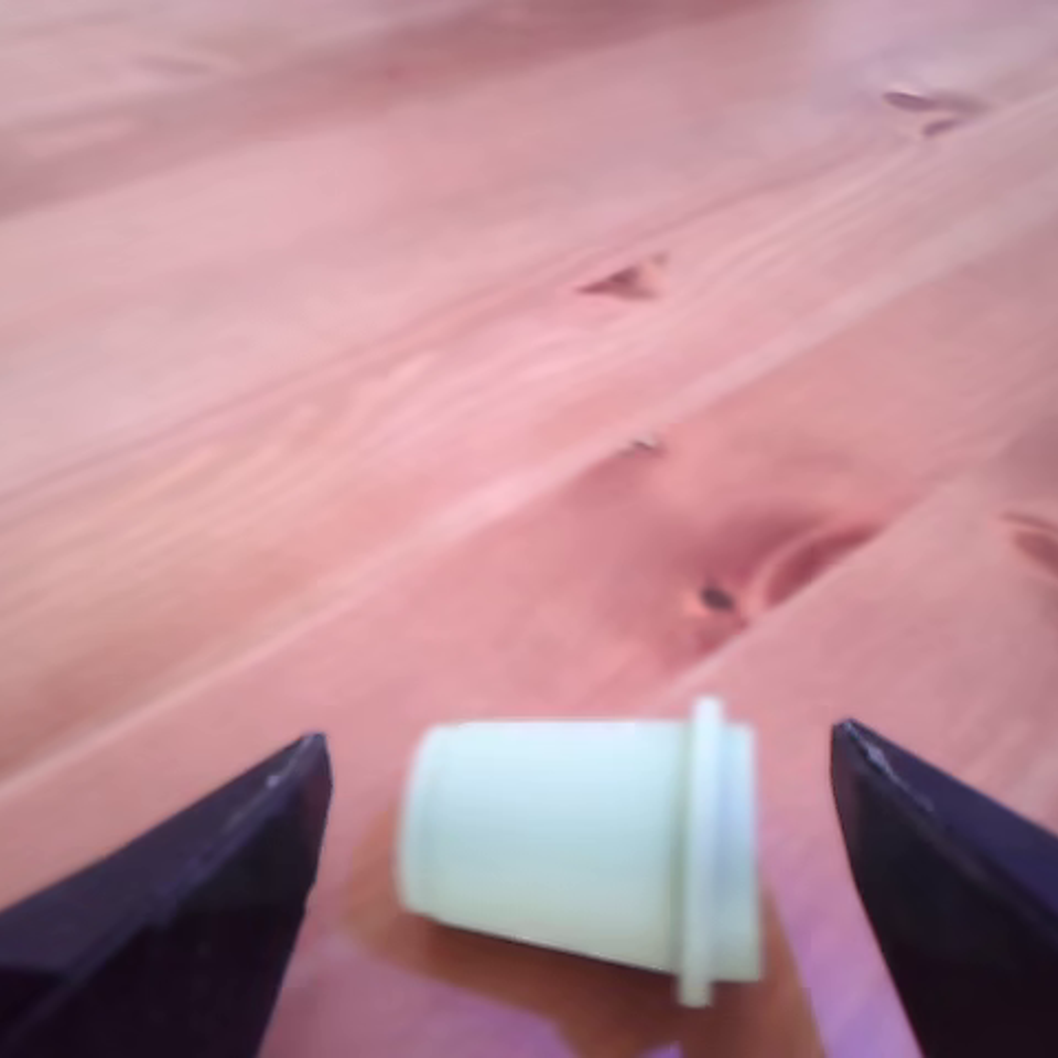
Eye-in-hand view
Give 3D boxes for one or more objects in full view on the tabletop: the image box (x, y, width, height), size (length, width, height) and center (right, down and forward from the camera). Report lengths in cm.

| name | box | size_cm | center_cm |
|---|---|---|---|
| white plastic bottle cap | [397, 699, 366, 306] | [4.3, 3.3, 3.3] | [0.5, 4.3, 12.6] |

